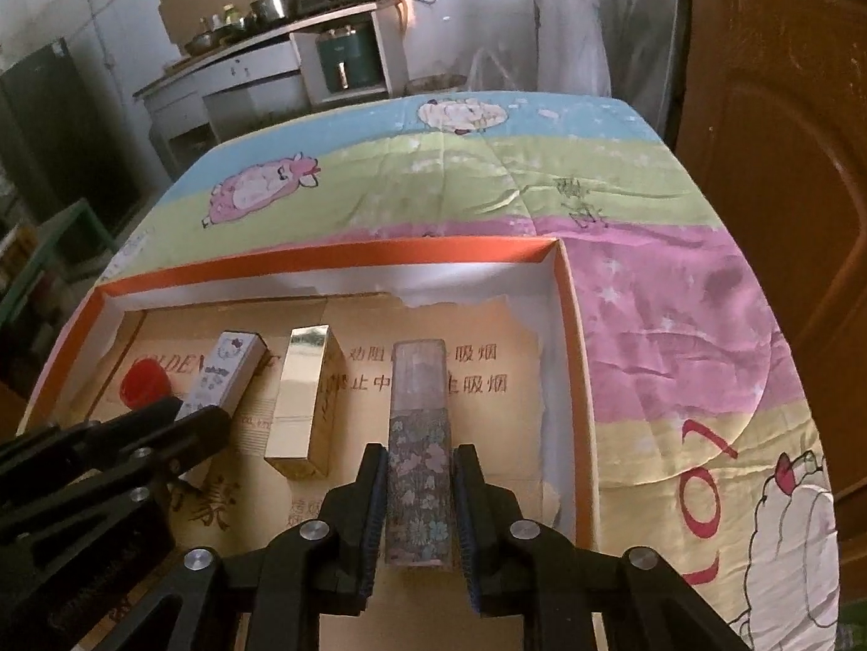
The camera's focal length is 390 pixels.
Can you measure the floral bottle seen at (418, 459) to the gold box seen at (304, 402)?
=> 1.9 in
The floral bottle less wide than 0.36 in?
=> nope
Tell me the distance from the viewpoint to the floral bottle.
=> 4.5 in
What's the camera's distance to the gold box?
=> 5.3 in
